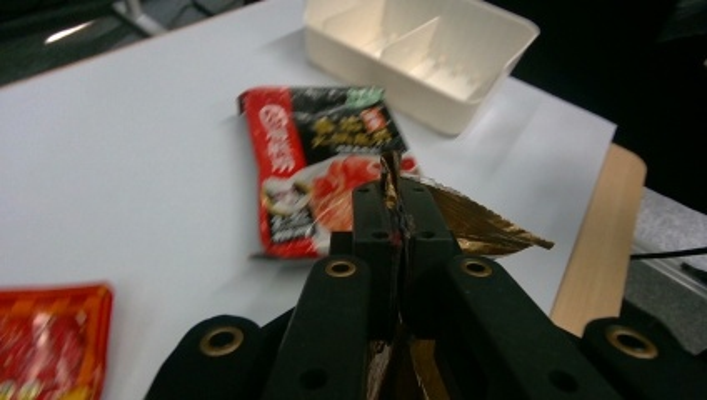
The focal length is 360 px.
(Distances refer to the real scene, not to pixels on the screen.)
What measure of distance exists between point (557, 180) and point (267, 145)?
294 mm

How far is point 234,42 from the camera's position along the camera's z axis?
0.448 m

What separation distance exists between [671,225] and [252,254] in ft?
5.050

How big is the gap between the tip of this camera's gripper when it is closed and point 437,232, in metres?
0.042

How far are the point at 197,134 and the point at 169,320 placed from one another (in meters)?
0.178

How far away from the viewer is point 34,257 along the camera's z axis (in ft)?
0.786

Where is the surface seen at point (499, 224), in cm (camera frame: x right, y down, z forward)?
(4.0, 0.6, 9.9)

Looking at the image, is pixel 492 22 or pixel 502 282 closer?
pixel 502 282

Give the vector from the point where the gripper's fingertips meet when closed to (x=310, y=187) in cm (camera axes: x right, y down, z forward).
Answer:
(-4.2, -1.7, 16.3)

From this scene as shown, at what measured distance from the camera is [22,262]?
0.236 meters

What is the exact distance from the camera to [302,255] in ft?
0.767

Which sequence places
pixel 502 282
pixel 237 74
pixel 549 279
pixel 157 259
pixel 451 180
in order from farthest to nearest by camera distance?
pixel 237 74 → pixel 451 180 → pixel 549 279 → pixel 157 259 → pixel 502 282

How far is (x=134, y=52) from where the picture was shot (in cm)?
40.2

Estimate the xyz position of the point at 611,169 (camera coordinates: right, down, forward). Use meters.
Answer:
(0.305, -0.037, 0.426)

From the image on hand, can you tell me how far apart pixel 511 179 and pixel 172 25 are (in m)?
1.831

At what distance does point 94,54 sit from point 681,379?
1.864m

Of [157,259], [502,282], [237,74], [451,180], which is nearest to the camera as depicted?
[502,282]

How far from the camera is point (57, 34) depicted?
1477 mm

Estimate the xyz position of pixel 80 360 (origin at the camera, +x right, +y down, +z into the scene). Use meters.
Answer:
(-0.148, 0.087, 0.195)

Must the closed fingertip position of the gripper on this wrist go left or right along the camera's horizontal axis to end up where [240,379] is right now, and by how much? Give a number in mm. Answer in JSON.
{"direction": "left", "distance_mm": 24}

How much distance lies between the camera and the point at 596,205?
378 mm

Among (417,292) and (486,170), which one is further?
(486,170)

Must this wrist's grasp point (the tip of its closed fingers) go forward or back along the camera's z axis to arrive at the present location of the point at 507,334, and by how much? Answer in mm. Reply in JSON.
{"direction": "back", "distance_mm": 63}

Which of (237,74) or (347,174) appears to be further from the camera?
(237,74)

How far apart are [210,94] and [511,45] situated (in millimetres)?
336

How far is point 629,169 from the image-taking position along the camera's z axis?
0.437m

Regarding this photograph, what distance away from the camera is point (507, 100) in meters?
0.459
